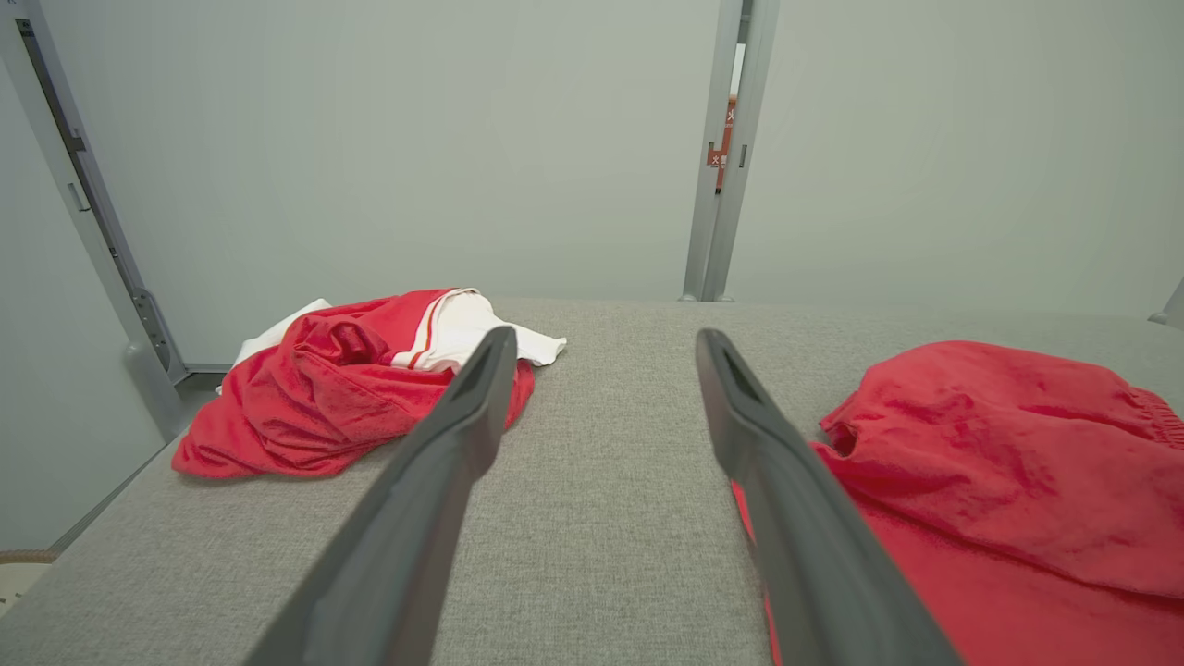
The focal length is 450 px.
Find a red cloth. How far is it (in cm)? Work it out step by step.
Position in the image: (314, 403)
Edges: (299, 318), (329, 474)
Apparent span = √((329 − 299)² + (474 − 318)²) = 159 px
Actual span ≈ 9.6 cm
Depth = focal length × actual span ÷ apparent span = 450 × 9.6 ÷ 159 = 27.2 cm
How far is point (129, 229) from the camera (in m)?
0.718
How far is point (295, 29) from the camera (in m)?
0.604
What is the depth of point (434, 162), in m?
0.692
